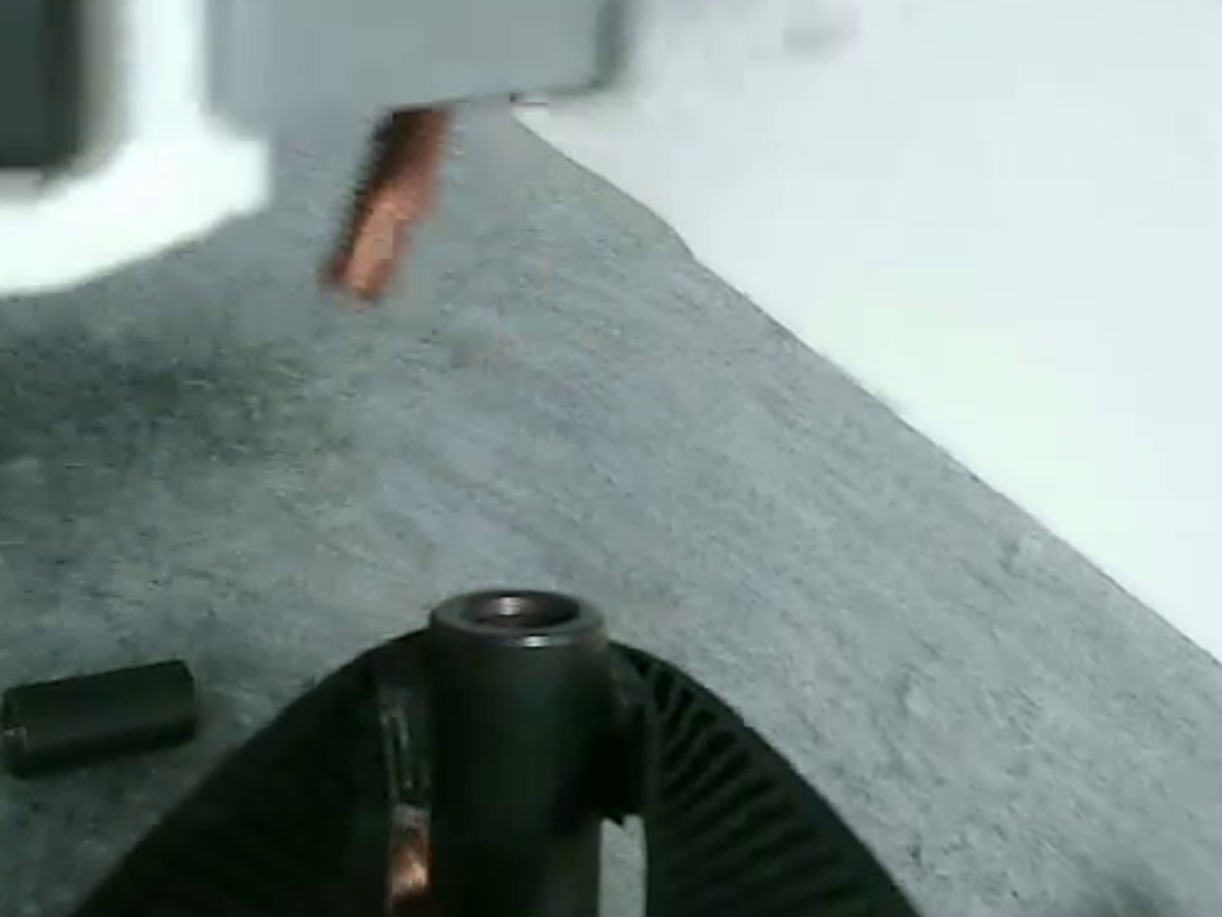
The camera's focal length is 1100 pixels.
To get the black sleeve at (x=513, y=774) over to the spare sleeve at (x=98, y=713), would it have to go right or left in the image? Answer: left
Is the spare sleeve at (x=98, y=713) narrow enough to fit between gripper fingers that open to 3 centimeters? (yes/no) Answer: yes
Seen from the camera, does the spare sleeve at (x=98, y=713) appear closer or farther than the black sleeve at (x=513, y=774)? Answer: farther
